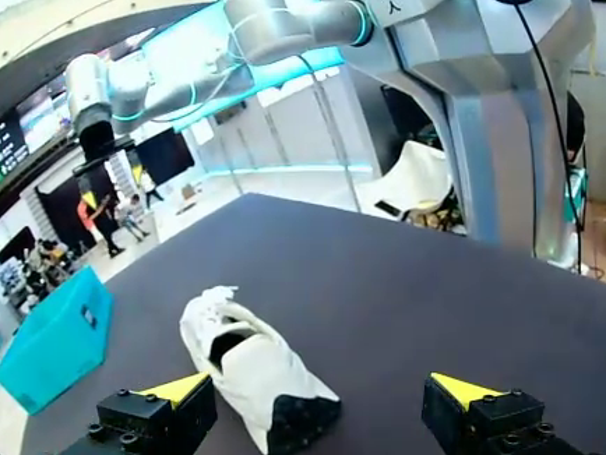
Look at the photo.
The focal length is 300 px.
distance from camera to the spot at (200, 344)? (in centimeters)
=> Its depth is about 27.0cm.
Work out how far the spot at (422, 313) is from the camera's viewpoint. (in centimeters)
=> The depth is 32.0cm.
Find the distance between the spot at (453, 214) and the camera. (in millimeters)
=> 1370mm, roughly.
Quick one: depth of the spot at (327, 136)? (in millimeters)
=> Depth: 4086mm.
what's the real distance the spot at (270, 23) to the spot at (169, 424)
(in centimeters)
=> 58.3cm or so.
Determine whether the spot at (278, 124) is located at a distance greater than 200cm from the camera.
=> Yes
